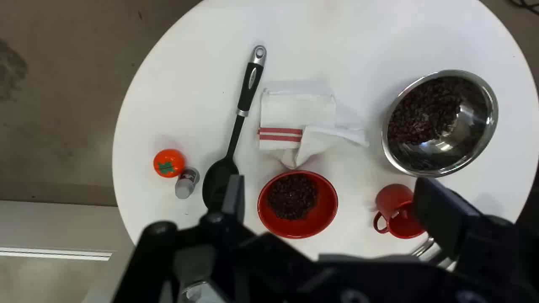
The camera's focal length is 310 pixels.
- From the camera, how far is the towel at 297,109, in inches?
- 21.7 in
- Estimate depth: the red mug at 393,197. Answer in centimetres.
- 58.1 cm
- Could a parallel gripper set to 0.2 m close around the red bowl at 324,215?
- yes
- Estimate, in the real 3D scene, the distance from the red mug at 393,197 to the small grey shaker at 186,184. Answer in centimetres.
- 39.4 cm
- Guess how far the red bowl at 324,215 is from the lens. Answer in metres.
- 0.604 m
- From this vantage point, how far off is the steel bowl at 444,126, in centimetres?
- 56.6 cm
